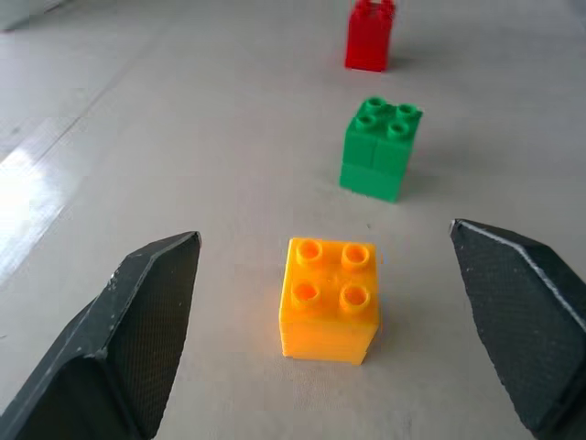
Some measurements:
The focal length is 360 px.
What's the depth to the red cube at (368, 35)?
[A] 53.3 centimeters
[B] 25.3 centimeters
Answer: [B] 25.3 centimeters
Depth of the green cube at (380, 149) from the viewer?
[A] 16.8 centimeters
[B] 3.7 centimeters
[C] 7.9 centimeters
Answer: [A] 16.8 centimeters
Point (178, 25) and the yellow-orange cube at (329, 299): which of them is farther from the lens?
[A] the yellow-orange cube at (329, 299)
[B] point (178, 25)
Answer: [B] point (178, 25)
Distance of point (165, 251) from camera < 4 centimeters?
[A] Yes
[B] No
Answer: [B] No
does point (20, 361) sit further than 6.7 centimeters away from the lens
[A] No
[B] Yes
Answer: [B] Yes
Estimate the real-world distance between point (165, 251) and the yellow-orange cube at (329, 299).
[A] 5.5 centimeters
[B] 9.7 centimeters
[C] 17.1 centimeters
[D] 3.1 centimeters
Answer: [A] 5.5 centimeters
